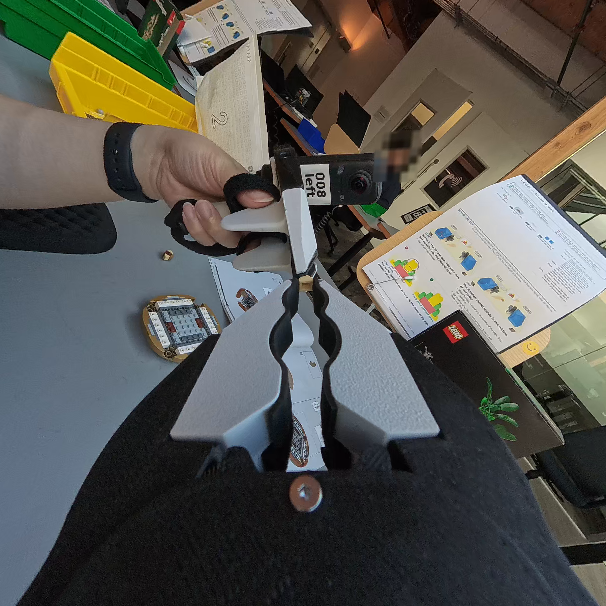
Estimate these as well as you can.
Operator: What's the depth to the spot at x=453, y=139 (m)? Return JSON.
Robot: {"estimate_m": 4.09}
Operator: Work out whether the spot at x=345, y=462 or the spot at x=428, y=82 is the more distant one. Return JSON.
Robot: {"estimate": "spot at x=428, y=82"}
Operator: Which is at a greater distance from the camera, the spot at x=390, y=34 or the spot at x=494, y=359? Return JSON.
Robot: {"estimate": "spot at x=390, y=34"}
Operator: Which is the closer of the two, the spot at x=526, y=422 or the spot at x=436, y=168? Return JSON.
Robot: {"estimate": "spot at x=526, y=422"}
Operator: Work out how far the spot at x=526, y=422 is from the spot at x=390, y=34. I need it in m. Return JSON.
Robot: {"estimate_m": 6.84}
